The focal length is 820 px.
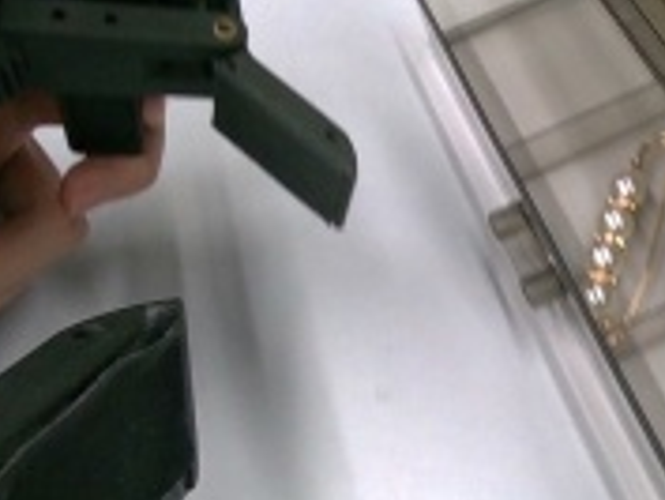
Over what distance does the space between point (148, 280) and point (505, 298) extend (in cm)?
12.4

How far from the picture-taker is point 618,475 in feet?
0.682

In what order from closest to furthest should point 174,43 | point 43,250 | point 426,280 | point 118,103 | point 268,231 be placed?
point 174,43 < point 118,103 < point 43,250 < point 426,280 < point 268,231

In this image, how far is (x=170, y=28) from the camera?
193mm

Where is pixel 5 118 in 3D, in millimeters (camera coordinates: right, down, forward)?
(-83, -34, 236)

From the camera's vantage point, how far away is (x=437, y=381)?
24.1 centimetres

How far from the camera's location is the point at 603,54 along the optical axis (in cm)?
28.6

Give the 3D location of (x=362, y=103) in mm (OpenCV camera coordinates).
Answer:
(12, -55, 310)

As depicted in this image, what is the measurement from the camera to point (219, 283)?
286 mm

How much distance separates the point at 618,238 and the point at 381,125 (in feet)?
0.327

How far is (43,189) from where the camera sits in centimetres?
24.2

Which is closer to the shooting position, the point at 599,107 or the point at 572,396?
the point at 572,396

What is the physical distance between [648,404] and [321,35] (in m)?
0.198

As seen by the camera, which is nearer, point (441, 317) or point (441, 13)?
point (441, 317)

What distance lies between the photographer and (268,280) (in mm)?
281

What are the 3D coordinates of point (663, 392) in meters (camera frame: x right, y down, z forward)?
(0.092, 0.040, 0.215)

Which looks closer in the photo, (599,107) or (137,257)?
(599,107)

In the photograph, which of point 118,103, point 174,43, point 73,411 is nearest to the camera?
point 73,411

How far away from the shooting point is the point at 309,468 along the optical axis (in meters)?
0.240

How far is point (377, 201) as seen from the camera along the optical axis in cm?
28.4

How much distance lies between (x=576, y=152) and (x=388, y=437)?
0.372 ft

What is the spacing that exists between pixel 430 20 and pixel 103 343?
22.6 cm
